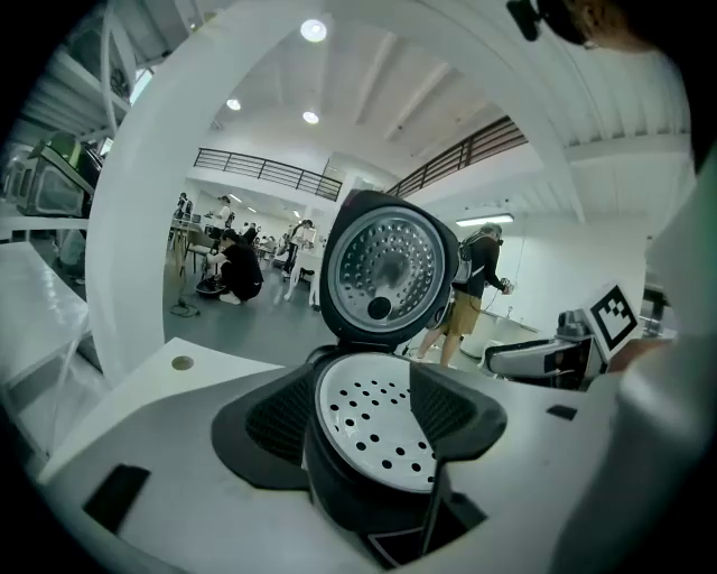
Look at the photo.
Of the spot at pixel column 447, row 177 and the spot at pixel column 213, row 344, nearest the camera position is the spot at pixel column 213, row 344.
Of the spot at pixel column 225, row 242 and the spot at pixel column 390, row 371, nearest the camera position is the spot at pixel column 390, row 371.
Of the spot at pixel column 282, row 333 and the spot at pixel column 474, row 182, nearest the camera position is the spot at pixel column 282, row 333.
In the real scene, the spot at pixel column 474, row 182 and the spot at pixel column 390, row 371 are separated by 2.96 m, point to point.
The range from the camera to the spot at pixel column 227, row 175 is 4.16 m.
